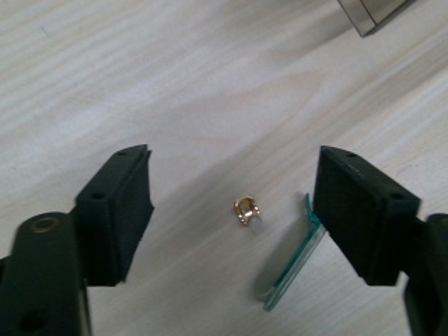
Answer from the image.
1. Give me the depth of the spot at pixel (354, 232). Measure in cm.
8 cm
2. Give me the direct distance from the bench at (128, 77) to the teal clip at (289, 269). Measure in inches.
4 in
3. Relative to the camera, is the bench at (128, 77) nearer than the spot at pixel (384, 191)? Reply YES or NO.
NO
